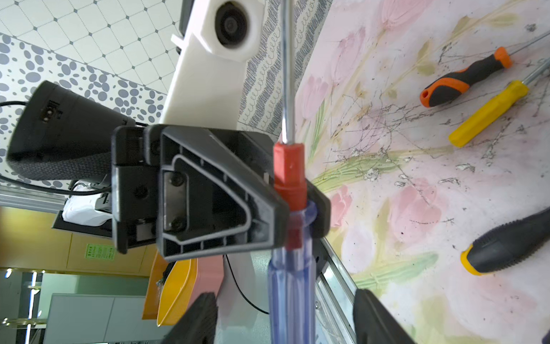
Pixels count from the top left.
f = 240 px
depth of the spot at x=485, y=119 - 216 mm
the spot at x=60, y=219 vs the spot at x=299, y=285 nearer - the spot at x=299, y=285
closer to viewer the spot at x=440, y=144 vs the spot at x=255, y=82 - the spot at x=440, y=144
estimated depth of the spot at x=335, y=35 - 506 mm
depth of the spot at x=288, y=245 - 93 mm
